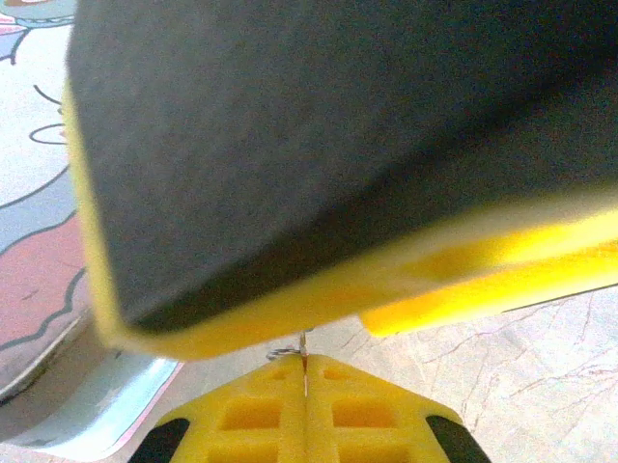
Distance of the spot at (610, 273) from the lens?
The depth is 72 mm.
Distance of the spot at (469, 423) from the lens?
The depth is 131 mm.
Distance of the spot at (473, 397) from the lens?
The depth is 136 mm.
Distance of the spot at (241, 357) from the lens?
The depth is 132 mm.
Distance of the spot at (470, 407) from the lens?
The depth is 134 mm.
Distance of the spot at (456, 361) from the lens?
The depth is 143 mm.
